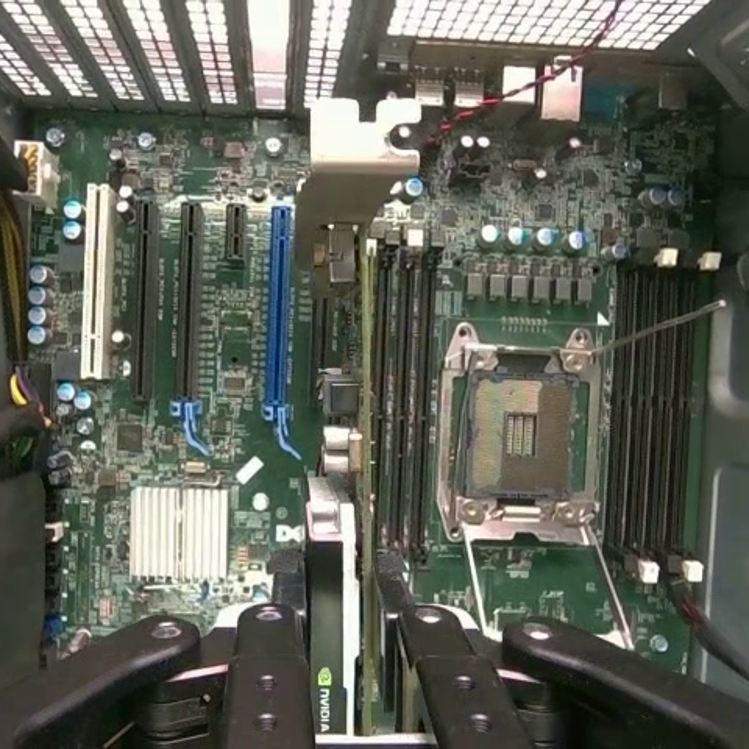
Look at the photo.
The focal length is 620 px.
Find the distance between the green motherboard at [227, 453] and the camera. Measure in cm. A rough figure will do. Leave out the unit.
29
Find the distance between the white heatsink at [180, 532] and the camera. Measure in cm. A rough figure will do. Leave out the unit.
28
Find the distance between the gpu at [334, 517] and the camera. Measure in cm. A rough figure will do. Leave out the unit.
14
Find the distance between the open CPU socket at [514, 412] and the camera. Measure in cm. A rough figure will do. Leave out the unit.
29
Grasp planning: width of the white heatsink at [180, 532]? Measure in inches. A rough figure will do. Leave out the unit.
2
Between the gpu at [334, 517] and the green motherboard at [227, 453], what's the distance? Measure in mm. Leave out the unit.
149
